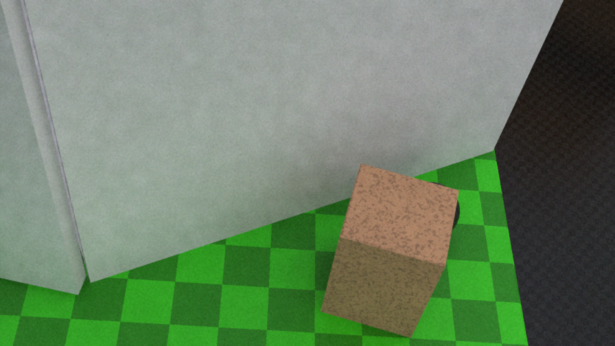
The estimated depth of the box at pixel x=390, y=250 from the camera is 17.0 in.
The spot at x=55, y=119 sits 14.8 in from the camera.
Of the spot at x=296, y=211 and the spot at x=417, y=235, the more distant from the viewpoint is the spot at x=296, y=211.
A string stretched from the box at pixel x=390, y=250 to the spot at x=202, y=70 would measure 5.6 in.
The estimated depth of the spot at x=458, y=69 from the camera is 19.5 in.
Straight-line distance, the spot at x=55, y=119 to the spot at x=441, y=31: 8.8 in.
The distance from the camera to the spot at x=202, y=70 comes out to 15.5 in.
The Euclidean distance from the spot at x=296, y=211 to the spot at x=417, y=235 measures 5.0 in.
